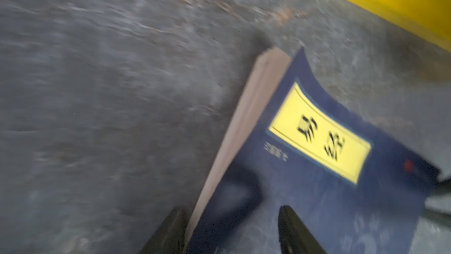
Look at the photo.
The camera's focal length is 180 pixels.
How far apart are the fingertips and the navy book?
7.1 cm

